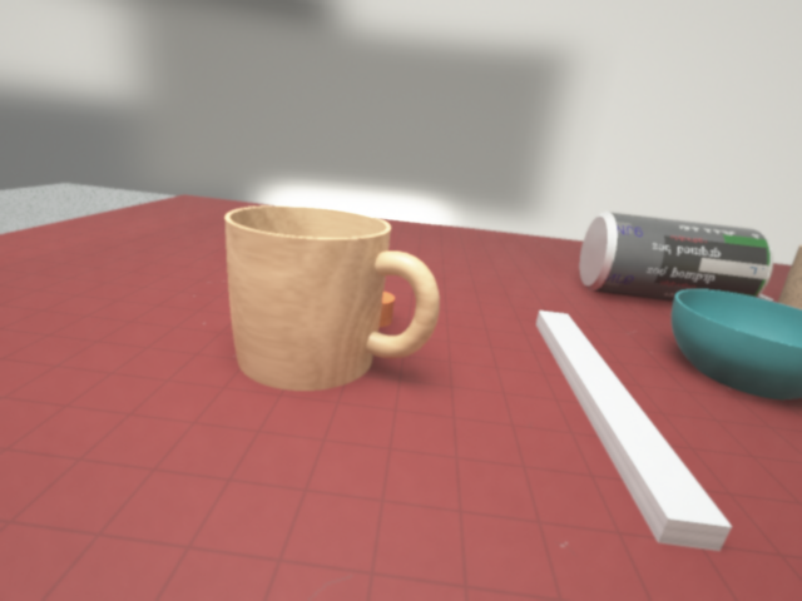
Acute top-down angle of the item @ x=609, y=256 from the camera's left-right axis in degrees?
~6 degrees

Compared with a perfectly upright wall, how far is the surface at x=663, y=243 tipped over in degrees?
~33 degrees

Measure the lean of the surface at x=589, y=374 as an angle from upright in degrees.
~90 degrees

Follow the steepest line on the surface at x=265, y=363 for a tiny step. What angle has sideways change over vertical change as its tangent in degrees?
~5 degrees

